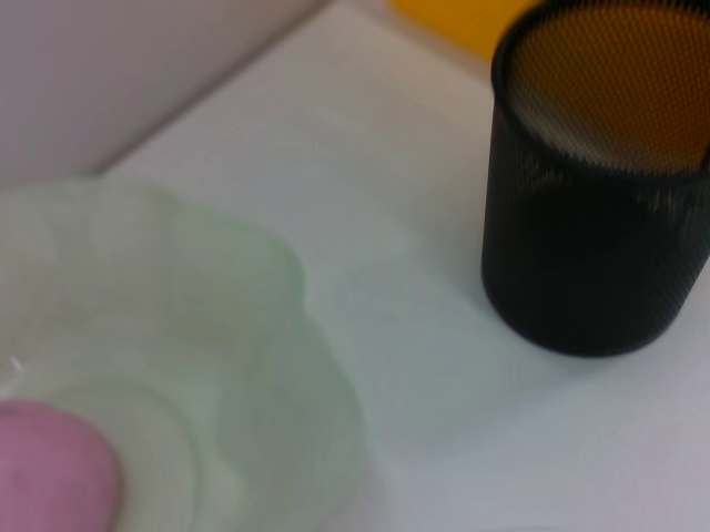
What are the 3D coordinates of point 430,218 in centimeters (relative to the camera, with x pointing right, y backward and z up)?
(3.7, -30.0, 2.2)

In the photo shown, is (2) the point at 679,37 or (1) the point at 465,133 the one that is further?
(1) the point at 465,133

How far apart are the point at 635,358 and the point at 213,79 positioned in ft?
0.826

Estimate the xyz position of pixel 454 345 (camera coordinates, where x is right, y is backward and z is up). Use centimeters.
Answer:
(4.2, -26.6, -3.0)

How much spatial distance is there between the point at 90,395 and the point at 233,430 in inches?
2.47

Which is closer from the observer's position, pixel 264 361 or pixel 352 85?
pixel 264 361

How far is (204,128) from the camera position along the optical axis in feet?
1.152

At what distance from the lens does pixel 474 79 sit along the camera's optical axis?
0.344 meters

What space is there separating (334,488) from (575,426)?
3.48 inches

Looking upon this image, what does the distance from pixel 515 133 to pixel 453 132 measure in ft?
0.433

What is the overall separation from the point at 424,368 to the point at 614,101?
11.9 centimetres

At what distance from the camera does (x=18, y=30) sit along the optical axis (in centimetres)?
27.9

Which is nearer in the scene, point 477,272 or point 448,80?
point 477,272

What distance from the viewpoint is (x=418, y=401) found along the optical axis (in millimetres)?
255

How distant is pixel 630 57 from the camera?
228mm

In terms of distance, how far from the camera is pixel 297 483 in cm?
24.4

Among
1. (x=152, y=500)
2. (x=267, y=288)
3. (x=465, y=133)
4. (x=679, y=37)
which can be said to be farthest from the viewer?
(x=465, y=133)

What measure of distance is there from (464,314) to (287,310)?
0.236 feet

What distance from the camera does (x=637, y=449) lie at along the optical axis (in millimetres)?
236

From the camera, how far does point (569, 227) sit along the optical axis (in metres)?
0.203

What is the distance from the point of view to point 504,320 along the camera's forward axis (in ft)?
0.879

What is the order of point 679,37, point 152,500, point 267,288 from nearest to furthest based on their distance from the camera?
point 679,37 → point 152,500 → point 267,288

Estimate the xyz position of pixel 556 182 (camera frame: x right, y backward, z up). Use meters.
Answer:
(0.059, -0.192, 0.025)
